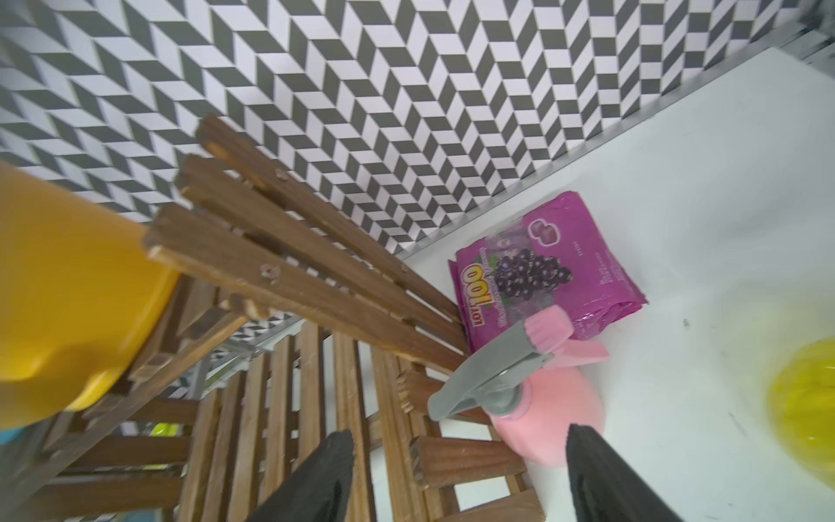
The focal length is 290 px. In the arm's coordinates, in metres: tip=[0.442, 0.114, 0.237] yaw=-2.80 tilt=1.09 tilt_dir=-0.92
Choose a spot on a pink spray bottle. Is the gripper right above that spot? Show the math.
Pink spray bottle: pixel (556, 420)
Going straight down, the gripper lands at: (548, 452)
Error right in the image ≈ 0.010 m
Error up in the image ≈ 0.018 m
Image right, in the arm's axes = (cos(yaw), sin(yaw)) = (cos(-2.80), sin(-2.80)) = (-0.942, -0.335)
Image up, in the arm's axes = (-sin(yaw), cos(yaw)) = (0.335, -0.942)
Move = error right · image right + error up · image up = 0.010 · (-0.942, -0.335) + 0.018 · (0.335, -0.942) = (-0.003, -0.020) m
New position = tip + move = (0.442, 0.114) + (-0.003, -0.020) = (0.439, 0.094) m
Length of the move = √((-0.003)² + (-0.020)²) = 0.02022 m
Lined up (within 0.02 m)? 0.02022 ≥ 0.02, so no
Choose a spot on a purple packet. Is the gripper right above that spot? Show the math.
Purple packet: pixel (542, 270)
Going straight down, the gripper lands at: (548, 452)
Error right in the image ≈ 0.013 m (as if seen from straight overhead; perspective puts the point's pixel left of the landing spot)
Error up in the image ≈ 0.149 m
Image right, in the arm's axes = (cos(yaw), sin(yaw)) = (cos(-2.80), sin(-2.80)) = (-0.942, -0.335)
Image up, in the arm's axes = (-sin(yaw), cos(yaw)) = (0.335, -0.942)
Move = error right · image right + error up · image up = 0.013 · (-0.942, -0.335) + 0.149 · (0.335, -0.942) = (0.038, -0.145) m
New position = tip + move = (0.442, 0.114) + (0.038, -0.145) = (0.480, -0.031) m
Length of the move = √(0.038² + (-0.145)²) = 0.150 m
Lined up (within 0.02 m)? 0.150 ≥ 0.02, so no
